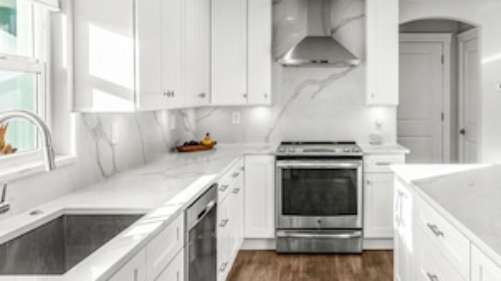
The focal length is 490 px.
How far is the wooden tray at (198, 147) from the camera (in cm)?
408.2
